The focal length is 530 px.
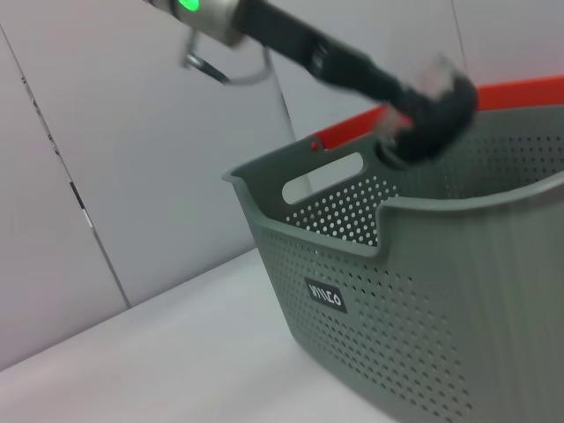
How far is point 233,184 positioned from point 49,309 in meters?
0.48

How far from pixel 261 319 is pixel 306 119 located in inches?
14.80

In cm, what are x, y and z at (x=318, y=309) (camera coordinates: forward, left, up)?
(45.1, -2.6, -8.1)

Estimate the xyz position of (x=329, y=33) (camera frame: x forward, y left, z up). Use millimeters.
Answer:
(748, -58, 253)

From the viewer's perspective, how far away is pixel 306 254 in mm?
419

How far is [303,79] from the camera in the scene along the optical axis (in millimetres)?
849

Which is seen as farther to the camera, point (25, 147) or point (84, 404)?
point (25, 147)

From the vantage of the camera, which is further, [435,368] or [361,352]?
[361,352]

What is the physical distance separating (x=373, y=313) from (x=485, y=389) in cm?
8.9

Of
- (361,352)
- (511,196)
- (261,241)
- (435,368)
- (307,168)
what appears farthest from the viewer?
(307,168)

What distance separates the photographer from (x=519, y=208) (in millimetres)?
244

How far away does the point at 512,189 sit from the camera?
21.66 inches

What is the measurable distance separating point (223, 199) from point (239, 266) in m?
0.12

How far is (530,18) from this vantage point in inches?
19.08

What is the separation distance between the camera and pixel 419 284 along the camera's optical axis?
12.08 inches

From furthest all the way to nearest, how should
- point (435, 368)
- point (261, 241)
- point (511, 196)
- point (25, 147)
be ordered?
1. point (25, 147)
2. point (261, 241)
3. point (435, 368)
4. point (511, 196)

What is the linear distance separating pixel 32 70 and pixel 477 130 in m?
0.61

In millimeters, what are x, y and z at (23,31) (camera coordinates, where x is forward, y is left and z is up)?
(760, 372, 258)

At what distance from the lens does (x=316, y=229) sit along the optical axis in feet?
2.01

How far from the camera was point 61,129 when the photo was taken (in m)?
0.80

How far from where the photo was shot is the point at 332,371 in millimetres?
486

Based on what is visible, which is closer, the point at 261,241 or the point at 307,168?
the point at 261,241

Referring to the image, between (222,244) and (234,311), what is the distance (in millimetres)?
226
